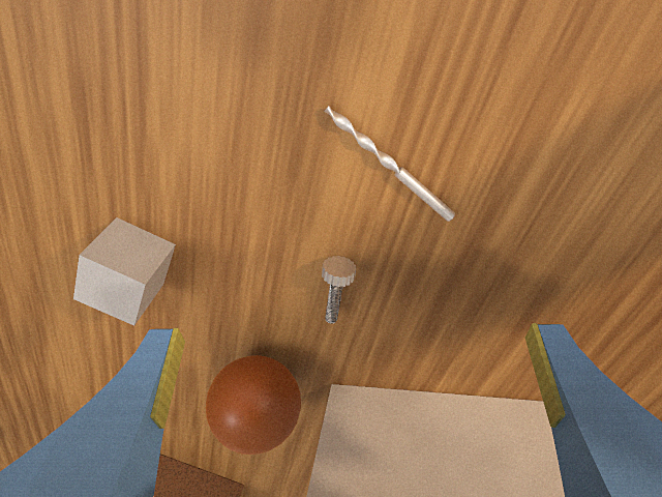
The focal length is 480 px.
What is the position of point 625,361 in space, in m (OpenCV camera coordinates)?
(0.110, 0.042, 0.180)

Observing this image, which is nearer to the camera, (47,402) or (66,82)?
(66,82)

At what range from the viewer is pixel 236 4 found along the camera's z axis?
131 mm

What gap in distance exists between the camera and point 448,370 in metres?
0.200

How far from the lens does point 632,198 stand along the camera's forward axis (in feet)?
0.469

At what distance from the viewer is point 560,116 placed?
13.3 cm

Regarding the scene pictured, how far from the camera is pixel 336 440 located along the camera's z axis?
0.195 m

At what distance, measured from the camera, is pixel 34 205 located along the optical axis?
0.618 ft

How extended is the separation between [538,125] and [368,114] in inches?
1.89

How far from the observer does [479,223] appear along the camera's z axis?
15.7 cm

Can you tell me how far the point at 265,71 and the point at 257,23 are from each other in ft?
0.043

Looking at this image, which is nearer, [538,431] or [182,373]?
[538,431]

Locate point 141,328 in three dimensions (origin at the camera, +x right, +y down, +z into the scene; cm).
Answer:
(-8.7, 3.7, 22.1)

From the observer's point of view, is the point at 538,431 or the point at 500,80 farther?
the point at 538,431

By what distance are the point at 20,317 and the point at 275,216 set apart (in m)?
0.151

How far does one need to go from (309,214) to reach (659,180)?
0.347 feet

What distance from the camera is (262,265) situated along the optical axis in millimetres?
185
